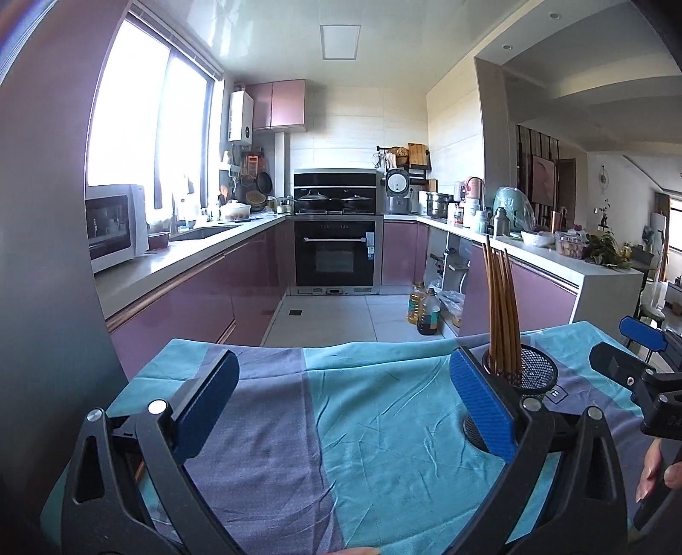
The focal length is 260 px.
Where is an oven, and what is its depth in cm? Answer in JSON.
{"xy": [337, 249], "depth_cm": 243.4}
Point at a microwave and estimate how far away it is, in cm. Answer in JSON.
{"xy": [126, 234], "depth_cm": 59.8}
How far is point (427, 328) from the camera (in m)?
1.83
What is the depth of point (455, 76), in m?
1.69
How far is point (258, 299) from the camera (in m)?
1.56
